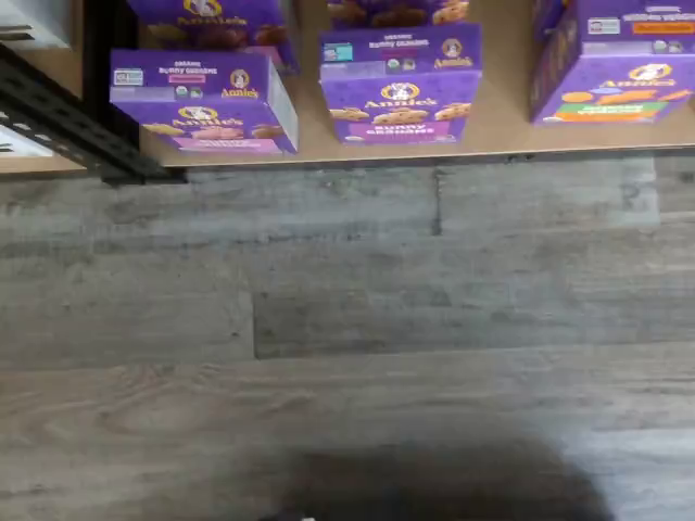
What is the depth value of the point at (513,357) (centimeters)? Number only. 79.1
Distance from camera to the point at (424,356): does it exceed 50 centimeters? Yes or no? yes
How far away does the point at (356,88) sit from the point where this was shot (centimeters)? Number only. 58.0
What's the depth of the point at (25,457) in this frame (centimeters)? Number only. 82.0
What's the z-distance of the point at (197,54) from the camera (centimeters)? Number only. 56.7
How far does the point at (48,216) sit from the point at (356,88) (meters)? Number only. 0.489
